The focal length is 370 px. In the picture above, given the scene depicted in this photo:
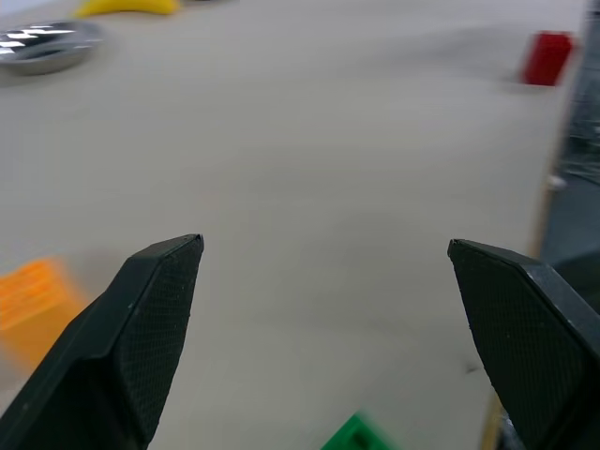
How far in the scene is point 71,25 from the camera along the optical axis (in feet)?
1.708

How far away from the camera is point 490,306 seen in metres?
0.081

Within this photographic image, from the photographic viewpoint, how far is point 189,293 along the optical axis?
0.302 feet

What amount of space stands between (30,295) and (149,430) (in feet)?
0.453

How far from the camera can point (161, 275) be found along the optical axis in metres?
0.073

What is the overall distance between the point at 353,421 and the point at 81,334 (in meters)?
0.102

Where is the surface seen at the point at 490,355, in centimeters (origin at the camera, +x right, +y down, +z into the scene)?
(4.2, 2.9, 8.1)

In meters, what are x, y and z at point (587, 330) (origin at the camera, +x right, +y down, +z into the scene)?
(0.047, 0.017, 0.059)

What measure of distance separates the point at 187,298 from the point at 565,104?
388 mm

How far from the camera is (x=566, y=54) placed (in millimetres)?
348

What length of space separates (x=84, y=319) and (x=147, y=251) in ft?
0.077

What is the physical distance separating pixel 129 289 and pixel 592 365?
77mm

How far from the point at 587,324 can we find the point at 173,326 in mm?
77

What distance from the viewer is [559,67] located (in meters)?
0.354

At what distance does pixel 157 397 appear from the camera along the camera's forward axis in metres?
0.071

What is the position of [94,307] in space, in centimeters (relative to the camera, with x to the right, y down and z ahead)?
(-3.5, 1.4, 6.3)

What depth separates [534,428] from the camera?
0.219 feet

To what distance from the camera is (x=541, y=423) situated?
0.065m
